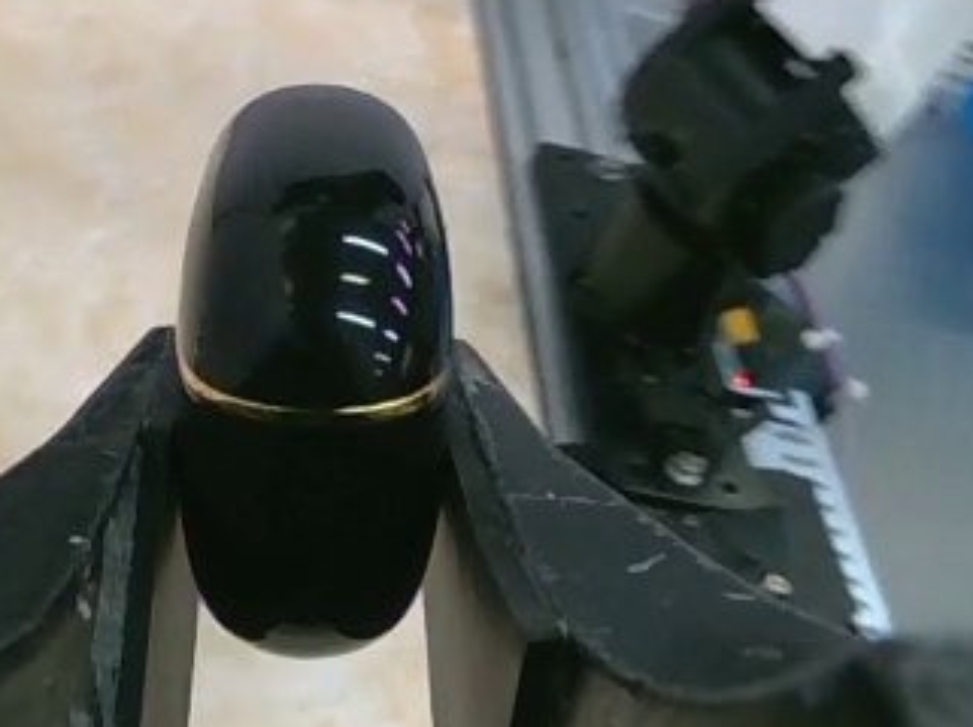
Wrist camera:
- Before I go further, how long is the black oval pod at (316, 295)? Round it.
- ~0.05 m
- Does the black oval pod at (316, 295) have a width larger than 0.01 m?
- yes
